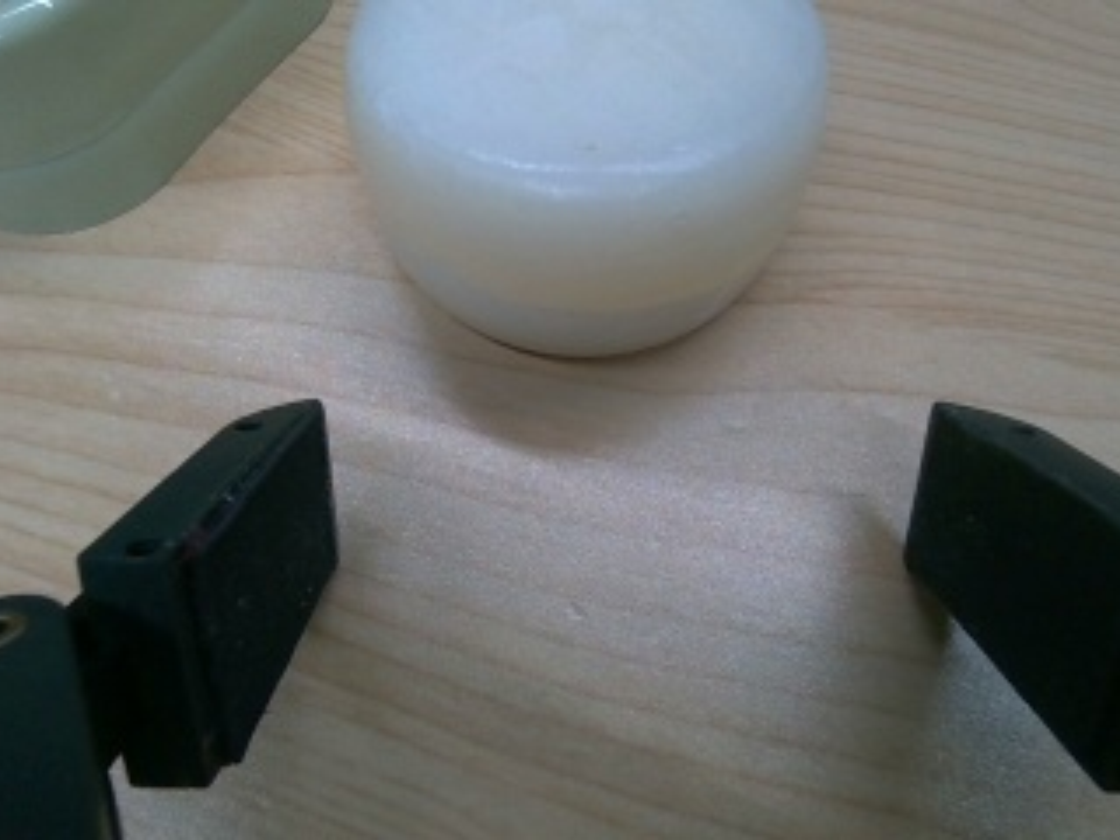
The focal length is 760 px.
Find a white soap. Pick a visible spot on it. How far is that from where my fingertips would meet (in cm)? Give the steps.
Where the fingertips would meet: at (618, 478), depth ≈ 11.2 cm
White soap: at (589, 159), depth ≈ 8.7 cm
Forward = object depth - fingertip depth = 8.7 - 11.2 = -2.5 cm
Right of the fingertips ≈ -0.5 cm
Down from the fingertips ≈ -3.8 cm
Distance = √(forward² + right² + down²) = √((-2.5)² + (-0.5)² + (-3.8)²) = 4.6 cm
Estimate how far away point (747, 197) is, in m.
0.091
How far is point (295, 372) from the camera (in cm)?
11.5
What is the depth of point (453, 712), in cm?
9.4
